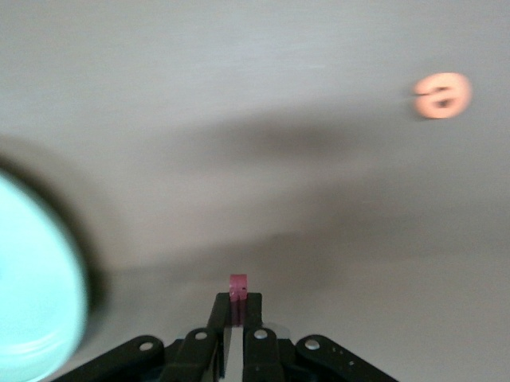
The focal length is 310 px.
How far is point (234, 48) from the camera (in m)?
0.181
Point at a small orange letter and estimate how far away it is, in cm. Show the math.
Location: (445, 91)
Opposite edges: (442, 73), (444, 118)
Span in the image = sqrt((444 - 442)**2 + (118 - 73)**2) = 45 px
True span ~ 2.5 cm
Depth = focal length * true span / span in the image = 310 * 2.5 / 45 = 17.2 cm
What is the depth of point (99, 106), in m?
0.197
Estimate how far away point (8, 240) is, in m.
0.224
